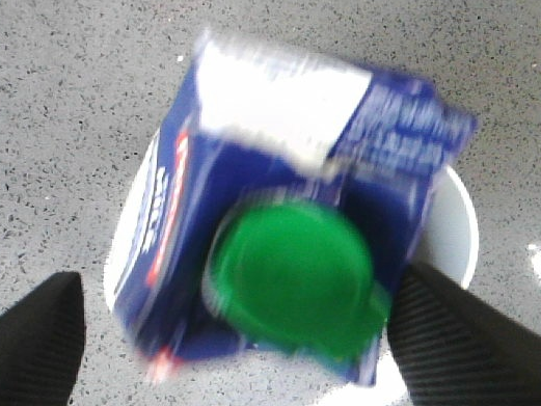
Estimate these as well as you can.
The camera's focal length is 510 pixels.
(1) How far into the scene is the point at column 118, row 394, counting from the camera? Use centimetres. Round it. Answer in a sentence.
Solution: The point at column 118, row 394 has a depth from the camera of 28 centimetres.
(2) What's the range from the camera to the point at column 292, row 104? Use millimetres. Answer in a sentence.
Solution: Measured from the camera, the point at column 292, row 104 is 113 millimetres away.
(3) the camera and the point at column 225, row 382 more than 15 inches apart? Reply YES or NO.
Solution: NO
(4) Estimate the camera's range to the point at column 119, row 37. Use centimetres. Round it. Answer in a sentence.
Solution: The camera sees the point at column 119, row 37 at a depth of 29 centimetres.
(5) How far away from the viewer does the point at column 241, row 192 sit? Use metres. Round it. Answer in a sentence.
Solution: The point at column 241, row 192 is at a depth of 0.11 metres.
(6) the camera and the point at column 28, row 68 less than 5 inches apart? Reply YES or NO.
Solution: NO
